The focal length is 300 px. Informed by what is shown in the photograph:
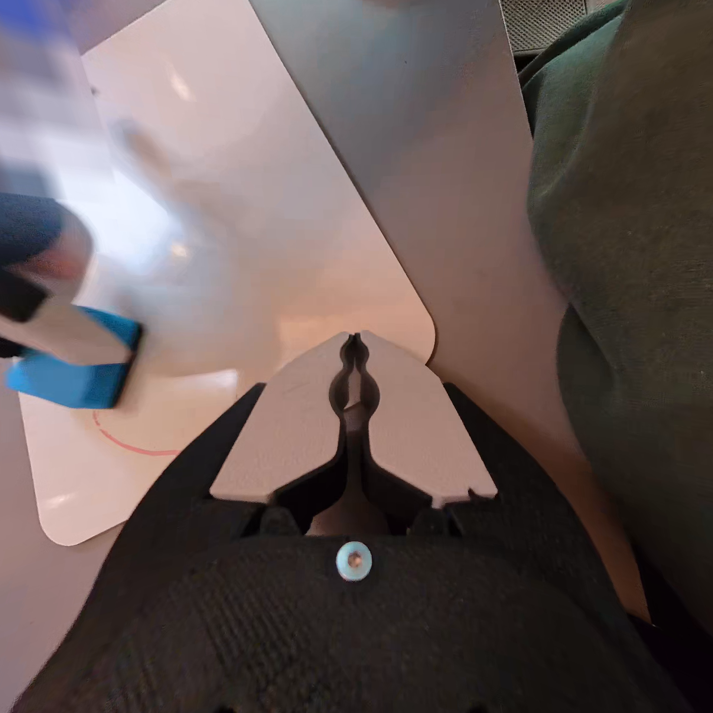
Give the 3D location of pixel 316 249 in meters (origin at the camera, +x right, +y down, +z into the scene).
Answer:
(-0.022, -0.058, 0.163)

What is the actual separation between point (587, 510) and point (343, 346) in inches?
4.69

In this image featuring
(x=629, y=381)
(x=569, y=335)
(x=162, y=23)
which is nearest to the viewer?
(x=629, y=381)

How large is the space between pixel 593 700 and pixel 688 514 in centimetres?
8.9

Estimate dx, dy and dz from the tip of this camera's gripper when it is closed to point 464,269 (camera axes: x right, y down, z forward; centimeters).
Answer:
(5.4, -3.4, 0.3)

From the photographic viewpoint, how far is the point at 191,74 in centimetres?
20.3

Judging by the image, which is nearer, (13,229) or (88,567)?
(13,229)

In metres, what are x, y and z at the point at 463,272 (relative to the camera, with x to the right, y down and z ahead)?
(0.053, -0.042, 0.148)

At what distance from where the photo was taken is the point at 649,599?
112mm

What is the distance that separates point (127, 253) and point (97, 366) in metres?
0.078

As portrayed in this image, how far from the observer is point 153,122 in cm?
20.1

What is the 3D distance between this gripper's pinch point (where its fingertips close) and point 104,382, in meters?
0.132

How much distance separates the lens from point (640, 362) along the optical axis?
0.312ft

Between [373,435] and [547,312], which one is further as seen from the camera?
[547,312]

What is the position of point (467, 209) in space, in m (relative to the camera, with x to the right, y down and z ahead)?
(0.057, -0.075, 0.153)

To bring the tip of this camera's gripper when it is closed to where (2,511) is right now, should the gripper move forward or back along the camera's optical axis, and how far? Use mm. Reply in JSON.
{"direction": "forward", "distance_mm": 24}

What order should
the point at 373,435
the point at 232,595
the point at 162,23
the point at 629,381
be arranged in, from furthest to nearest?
the point at 162,23
the point at 629,381
the point at 373,435
the point at 232,595

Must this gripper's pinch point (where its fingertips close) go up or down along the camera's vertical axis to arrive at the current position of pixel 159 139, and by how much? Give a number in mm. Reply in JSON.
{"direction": "up", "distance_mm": 134}

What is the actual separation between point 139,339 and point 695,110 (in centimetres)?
25.0

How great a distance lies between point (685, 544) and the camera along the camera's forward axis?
0.309 ft

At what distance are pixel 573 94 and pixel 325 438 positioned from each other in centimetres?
19.3

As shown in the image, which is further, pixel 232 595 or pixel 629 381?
pixel 629 381

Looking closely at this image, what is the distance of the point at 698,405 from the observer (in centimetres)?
8.4

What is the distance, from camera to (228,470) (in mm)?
69

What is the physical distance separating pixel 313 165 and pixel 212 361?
0.412ft

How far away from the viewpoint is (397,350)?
11.3cm

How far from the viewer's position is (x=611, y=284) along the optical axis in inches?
4.11
